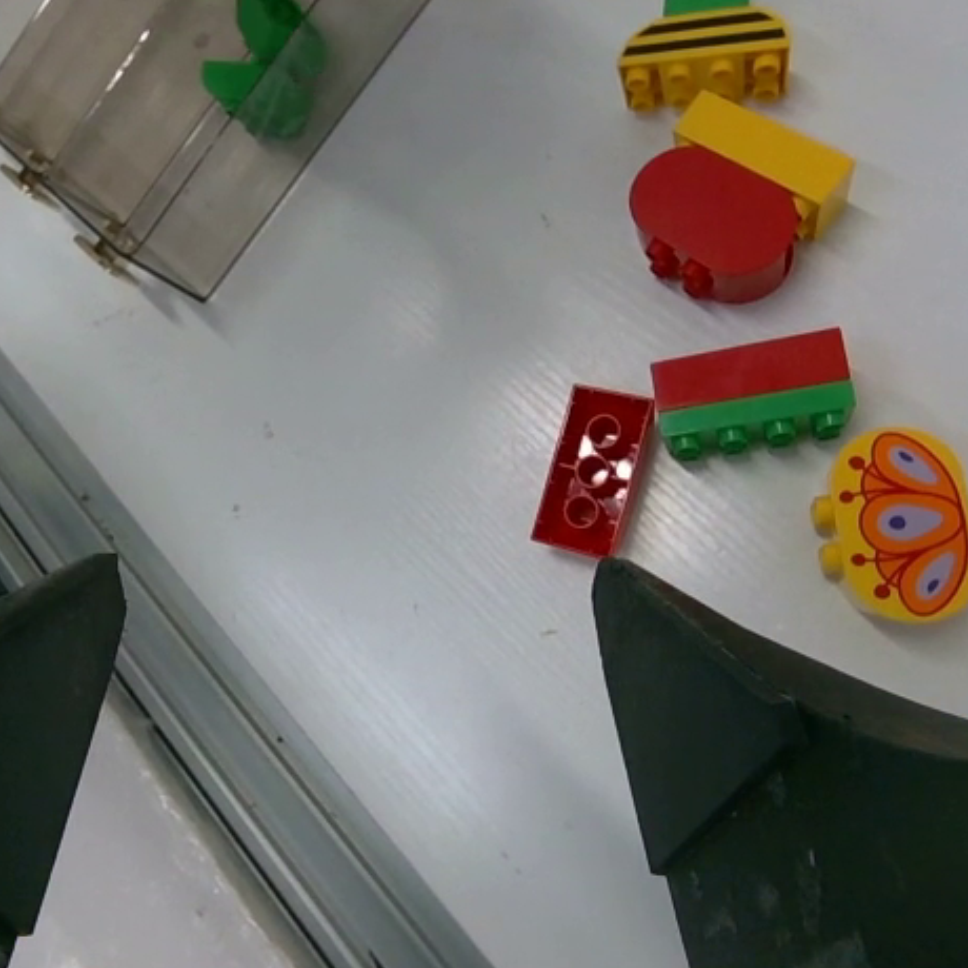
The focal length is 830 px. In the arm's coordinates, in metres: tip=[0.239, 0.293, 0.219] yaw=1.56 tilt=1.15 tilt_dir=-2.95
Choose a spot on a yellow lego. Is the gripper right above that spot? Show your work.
Yellow lego: pixel (750, 139)
Spot straight below the gripper: (581, 630)
Offset right in the image ≈ 0.079 m
Offset up in the image ≈ 0.175 m
Image right, in the arm's axes = (cos(yaw), sin(yaw)) = (cos(1.56), sin(1.56)) = (0.011, 1.000)
Image up, in the arm's axes = (-sin(yaw), cos(yaw)) = (-1.000, 0.011)
Move = offset right * image right + offset up * image up = 0.079 * (0.011, 1.000) + 0.175 * (-1.000, 0.011) = (-0.174, 0.081) m
Goal = tip + move = (0.239, 0.293) + (-0.174, 0.081) = (0.065, 0.374) m
Distance to move = sqrt((-0.174)^2 + 0.081^2) = 0.192 m
Lined up (within 0.02 m)? 0.192 >= 0.02, so no
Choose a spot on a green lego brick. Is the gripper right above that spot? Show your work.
Green lego brick: pixel (773, 419)
Spot straight below the gripper: (581, 630)
Offset right in the image ≈ 0.076 m
Offset up in the image ≈ 0.069 m
Image right, in the arm's axes = (cos(yaw), sin(yaw)) = (cos(1.56), sin(1.56)) = (0.011, 1.000)
Image up, in the arm's axes = (-sin(yaw), cos(yaw)) = (-1.000, 0.011)
Move = offset right * image right + offset up * image up = 0.076 * (0.011, 1.000) + 0.069 * (-1.000, 0.011) = (-0.068, 0.077) m
Goal = tip + move = (0.239, 0.293) + (-0.068, 0.077) = (0.171, 0.370) m
Distance to move = sqrt((-0.068)^2 + 0.077^2) = 0.103 m
Lined up (within 0.02 m)? 0.103 >= 0.02, so no
